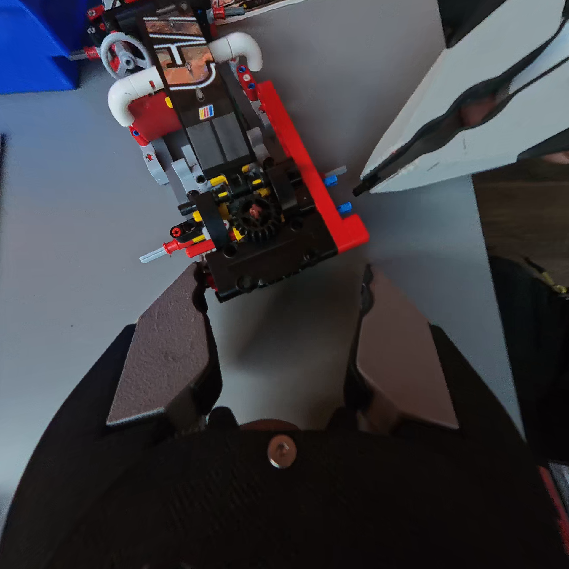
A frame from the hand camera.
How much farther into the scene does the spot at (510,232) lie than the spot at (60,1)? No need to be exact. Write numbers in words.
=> seventy-one centimetres
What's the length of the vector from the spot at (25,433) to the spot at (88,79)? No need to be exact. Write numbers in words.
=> twenty-five centimetres
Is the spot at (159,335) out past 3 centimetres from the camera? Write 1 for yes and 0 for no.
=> 1
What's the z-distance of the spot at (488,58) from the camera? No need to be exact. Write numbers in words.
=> eleven centimetres
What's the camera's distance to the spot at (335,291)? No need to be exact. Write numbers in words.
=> fifteen centimetres
